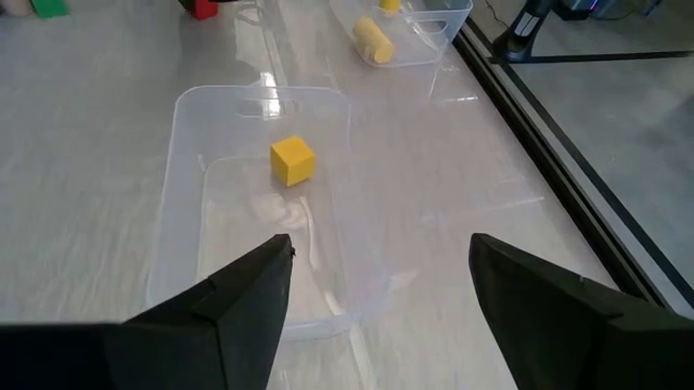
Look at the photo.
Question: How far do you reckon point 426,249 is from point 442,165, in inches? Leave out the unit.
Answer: 4.3

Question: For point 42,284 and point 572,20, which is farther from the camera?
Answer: point 572,20

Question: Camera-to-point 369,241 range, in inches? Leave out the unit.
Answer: 12.6

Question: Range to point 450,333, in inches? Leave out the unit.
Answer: 11.1

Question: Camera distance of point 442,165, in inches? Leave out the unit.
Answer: 15.2

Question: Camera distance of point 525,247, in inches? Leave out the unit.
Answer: 13.4

